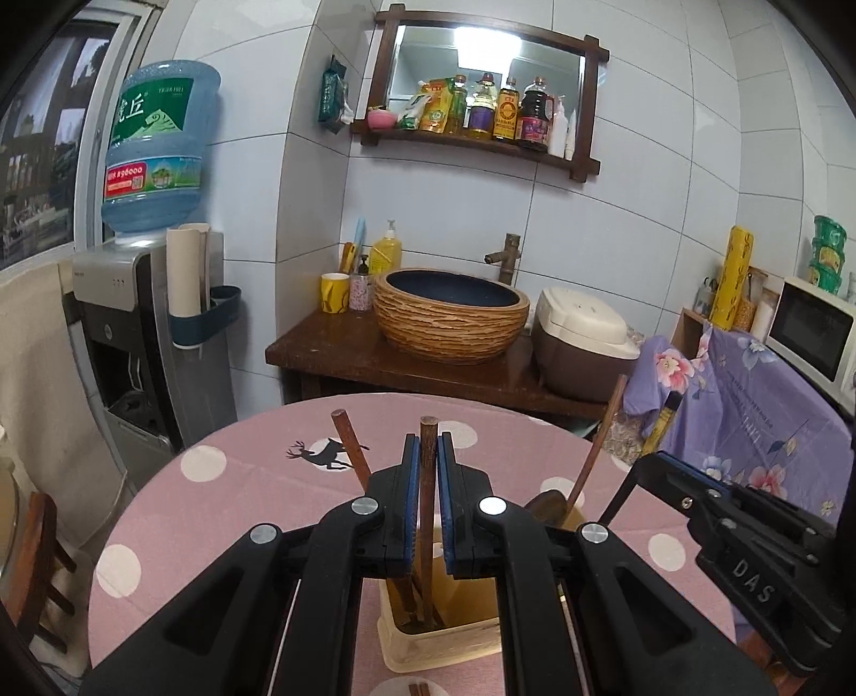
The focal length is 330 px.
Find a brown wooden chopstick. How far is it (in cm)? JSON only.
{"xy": [427, 429], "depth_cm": 11.5}
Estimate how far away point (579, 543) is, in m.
0.06
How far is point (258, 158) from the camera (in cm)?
55.0
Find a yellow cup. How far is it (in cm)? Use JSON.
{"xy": [335, 292], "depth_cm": 89.8}
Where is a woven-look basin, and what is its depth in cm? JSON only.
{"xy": [450, 316], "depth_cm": 63.3}
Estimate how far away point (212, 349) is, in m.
0.69
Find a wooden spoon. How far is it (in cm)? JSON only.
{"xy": [594, 445], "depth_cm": 20.1}
